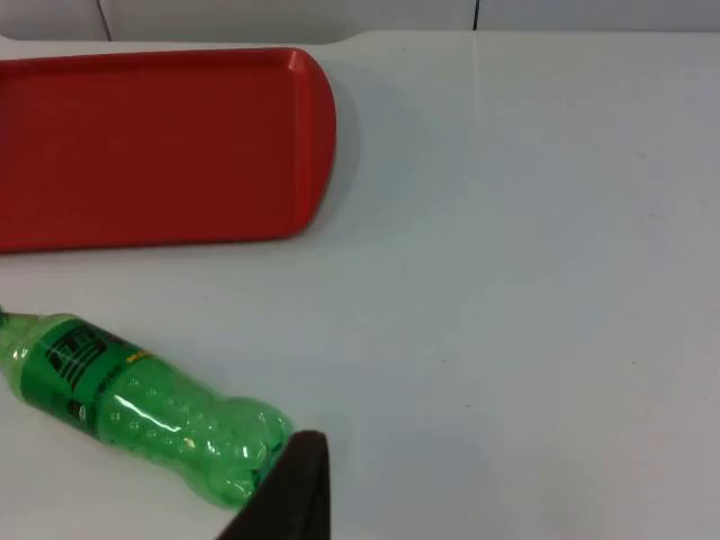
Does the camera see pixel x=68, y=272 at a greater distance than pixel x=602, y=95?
no
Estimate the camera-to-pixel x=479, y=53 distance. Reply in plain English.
Approximately 0.698 m.
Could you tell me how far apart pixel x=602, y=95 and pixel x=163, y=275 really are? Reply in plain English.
I'd say 0.432 m.
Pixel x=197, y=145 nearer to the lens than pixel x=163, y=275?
no
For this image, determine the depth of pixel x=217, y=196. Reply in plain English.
The camera is 0.568 m from pixel x=217, y=196.
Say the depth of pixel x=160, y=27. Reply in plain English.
About 0.748 m from the camera.
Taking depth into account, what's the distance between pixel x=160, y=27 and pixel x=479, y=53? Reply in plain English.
It's about 0.343 m.
